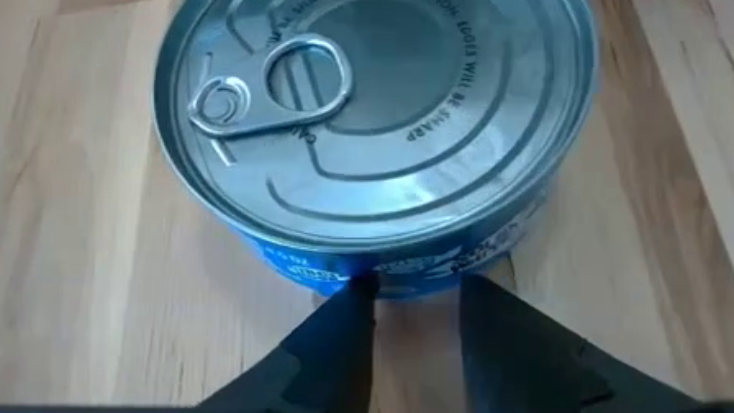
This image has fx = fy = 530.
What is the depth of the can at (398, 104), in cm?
9.3
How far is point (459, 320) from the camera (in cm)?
11.1
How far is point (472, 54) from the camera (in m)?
0.094
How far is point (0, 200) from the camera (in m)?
0.139
